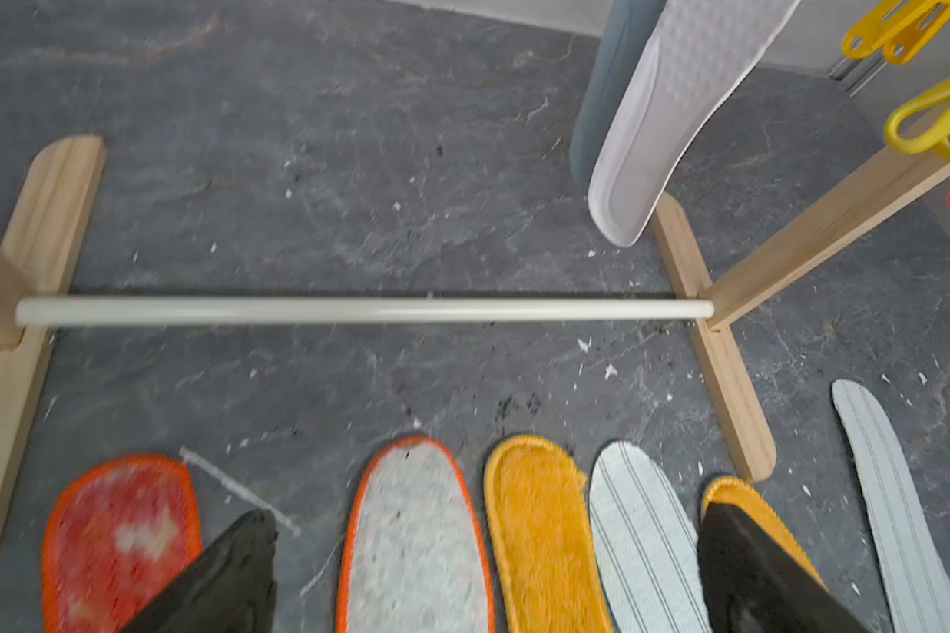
Where do I need to move, side to side and up and down, to be pointing at the insoles (cm)? Positive means right and up.
(-3.5, -15.7)
From the fingertips, how far forward (along the gripper axis) is the insoles (cm)?
9.5
